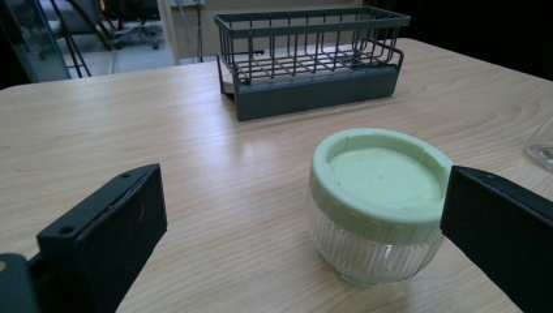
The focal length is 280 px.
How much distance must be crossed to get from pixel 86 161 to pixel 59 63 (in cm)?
167.7

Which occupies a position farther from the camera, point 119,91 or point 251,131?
point 119,91

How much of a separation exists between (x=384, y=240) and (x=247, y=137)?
203mm

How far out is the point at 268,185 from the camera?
247 mm

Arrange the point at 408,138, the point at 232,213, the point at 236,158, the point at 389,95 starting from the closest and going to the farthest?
the point at 408,138 → the point at 232,213 → the point at 236,158 → the point at 389,95

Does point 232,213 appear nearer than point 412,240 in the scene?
No

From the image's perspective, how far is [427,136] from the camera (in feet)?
1.039

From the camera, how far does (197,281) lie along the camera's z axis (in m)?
0.176

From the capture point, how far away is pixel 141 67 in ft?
7.743

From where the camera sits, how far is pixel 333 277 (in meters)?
0.180

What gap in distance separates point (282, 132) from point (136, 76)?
0.949ft

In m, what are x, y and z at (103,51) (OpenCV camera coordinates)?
(-1.658, -1.009, 2.693)

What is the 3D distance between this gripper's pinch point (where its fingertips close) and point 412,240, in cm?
6.7

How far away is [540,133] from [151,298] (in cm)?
41.3

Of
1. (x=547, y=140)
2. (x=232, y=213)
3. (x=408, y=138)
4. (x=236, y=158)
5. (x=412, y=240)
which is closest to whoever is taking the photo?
(x=412, y=240)

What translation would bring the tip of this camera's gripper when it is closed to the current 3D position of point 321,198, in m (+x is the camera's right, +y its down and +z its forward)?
(0.014, 0.014, 0.033)

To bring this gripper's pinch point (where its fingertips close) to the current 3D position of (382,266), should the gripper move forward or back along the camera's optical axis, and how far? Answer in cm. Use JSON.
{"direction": "forward", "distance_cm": 3.2}

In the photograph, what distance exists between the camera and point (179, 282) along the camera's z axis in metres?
0.175

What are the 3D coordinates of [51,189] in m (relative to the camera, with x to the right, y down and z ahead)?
(-0.193, 0.028, 0.241)

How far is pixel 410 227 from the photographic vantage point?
0.423 ft

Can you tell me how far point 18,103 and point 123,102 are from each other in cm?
13.4

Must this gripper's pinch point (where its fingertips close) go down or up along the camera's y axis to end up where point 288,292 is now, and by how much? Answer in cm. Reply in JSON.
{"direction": "down", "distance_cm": 7.5}

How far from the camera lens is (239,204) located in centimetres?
23.0

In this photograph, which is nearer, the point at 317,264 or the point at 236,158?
the point at 317,264

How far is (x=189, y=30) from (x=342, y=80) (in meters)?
1.348

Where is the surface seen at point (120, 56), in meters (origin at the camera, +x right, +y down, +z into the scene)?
(-1.434, -0.919, 2.585)

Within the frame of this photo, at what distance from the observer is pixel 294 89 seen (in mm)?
337
